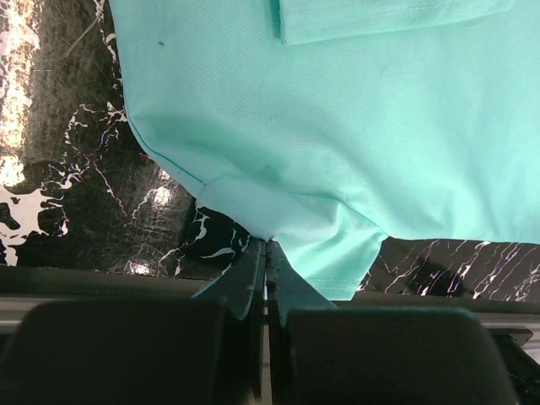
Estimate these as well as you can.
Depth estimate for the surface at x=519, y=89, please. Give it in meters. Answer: The camera is 0.252 meters from the surface at x=519, y=89.
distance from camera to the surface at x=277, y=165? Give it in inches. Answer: Maybe 7.9 inches.
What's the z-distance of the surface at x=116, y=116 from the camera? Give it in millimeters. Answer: 161 millimeters.
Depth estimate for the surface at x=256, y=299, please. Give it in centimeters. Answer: It's roughly 8.2 centimeters from the lens.
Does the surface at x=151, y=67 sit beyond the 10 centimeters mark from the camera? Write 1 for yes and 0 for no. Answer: 1
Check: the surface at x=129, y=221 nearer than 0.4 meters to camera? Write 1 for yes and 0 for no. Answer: 1
